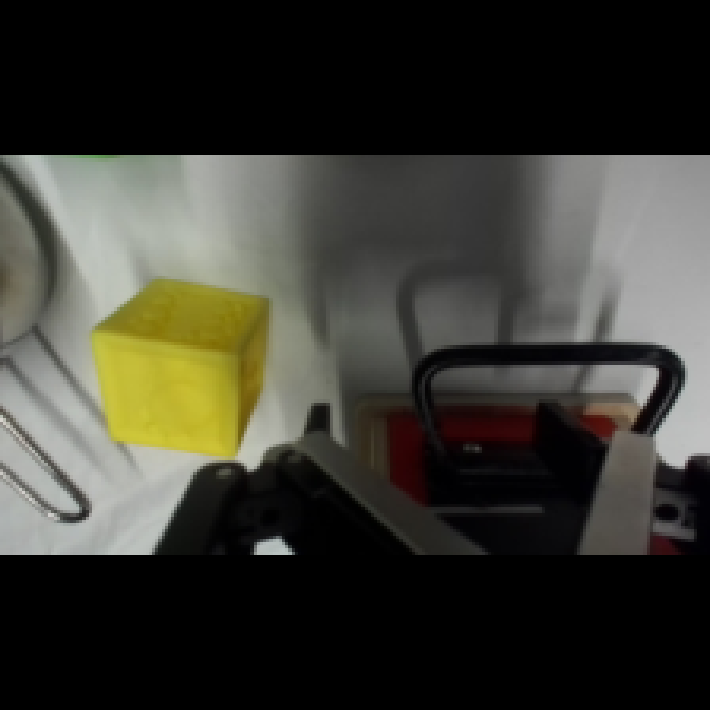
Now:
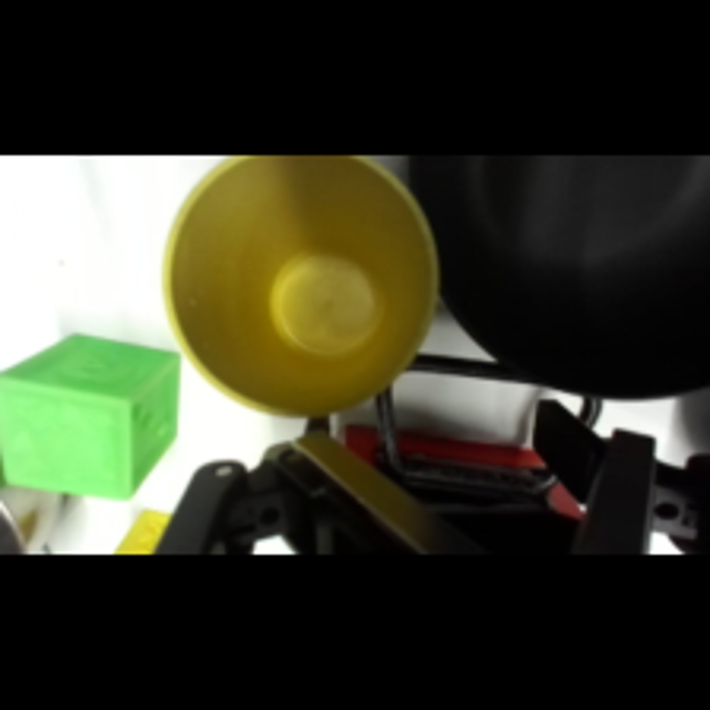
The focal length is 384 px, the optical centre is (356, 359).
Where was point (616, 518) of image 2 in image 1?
on the gripper
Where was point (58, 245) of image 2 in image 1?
out of view
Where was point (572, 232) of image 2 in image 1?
out of view
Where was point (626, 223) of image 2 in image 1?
out of view
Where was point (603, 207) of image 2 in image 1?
out of view
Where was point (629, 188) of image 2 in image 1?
out of view
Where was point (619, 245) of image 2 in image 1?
out of view
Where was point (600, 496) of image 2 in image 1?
on the gripper
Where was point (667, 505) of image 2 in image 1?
on the gripper
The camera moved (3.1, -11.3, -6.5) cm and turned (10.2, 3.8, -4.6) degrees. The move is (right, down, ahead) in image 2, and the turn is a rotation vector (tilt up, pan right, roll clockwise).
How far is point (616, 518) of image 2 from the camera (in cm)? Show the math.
In image 1: it moves with the camera, so can't triangulate
Depth ≈ 7.5 cm
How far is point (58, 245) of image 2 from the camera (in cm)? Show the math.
In image 1: out of view, so can't triangulate
Depth ≈ 18.9 cm
